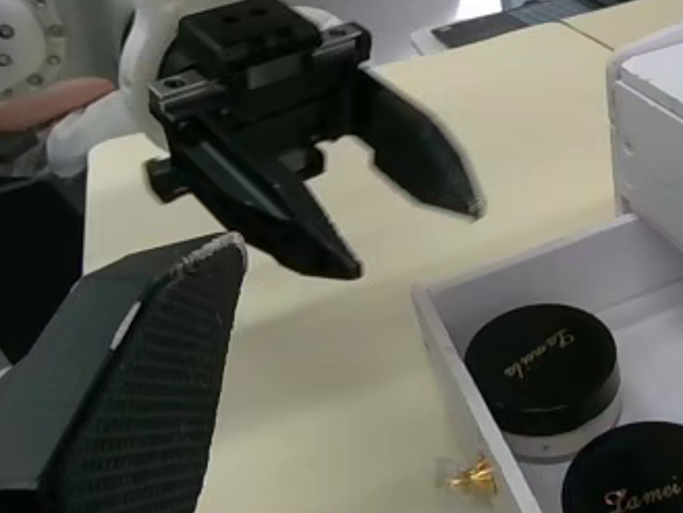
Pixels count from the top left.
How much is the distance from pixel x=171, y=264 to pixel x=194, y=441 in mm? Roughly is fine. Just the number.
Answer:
18
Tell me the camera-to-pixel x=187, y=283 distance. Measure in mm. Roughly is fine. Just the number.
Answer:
85
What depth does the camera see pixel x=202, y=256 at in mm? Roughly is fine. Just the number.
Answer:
89
